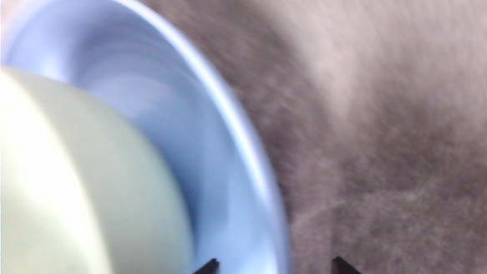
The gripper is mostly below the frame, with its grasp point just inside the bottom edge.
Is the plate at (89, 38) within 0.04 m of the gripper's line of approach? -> No.
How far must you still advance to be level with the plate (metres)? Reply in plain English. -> Approximately 0.066 m.
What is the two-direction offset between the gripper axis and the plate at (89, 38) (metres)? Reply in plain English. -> The gripper should go 0.078 m left and 0.071 m up.
